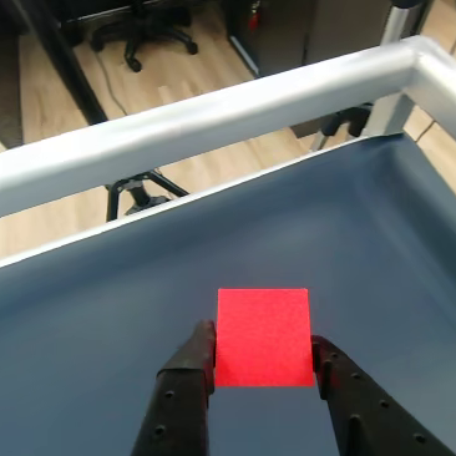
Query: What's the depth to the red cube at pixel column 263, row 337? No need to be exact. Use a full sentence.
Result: The z-distance from the camera to the red cube at pixel column 263, row 337 is 12 centimetres.
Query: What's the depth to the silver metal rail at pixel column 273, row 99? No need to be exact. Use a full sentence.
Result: The z-distance from the camera to the silver metal rail at pixel column 273, row 99 is 22 centimetres.
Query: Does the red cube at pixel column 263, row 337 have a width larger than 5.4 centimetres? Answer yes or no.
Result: no
